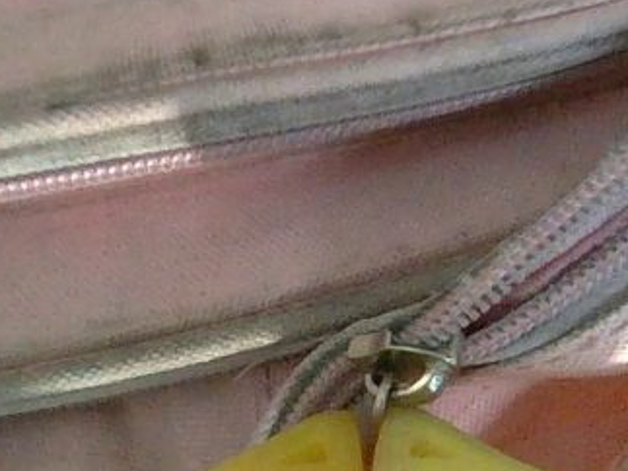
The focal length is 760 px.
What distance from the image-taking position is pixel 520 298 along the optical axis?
0.337 ft

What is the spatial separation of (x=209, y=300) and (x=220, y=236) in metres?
0.010

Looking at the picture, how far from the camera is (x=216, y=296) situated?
0.116 metres

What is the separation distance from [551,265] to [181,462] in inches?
2.60

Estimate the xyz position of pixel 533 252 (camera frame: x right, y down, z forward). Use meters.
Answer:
(0.029, 0.002, 0.098)

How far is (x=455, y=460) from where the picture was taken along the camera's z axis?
3.09 inches

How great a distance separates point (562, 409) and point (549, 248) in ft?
0.101

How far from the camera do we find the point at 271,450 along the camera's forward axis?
8.2 centimetres

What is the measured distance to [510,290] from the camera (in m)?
0.101

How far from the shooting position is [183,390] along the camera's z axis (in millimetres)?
126

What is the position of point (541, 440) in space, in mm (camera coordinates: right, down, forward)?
(35, 31, 117)

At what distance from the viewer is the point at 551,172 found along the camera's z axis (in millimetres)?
121

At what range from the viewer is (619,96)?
12.5 cm

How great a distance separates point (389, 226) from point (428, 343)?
0.89 inches

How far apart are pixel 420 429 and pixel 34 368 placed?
6.2cm

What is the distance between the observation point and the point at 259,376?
0.407ft

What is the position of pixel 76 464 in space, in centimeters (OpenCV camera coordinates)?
(-3.8, 3.6, 12.6)
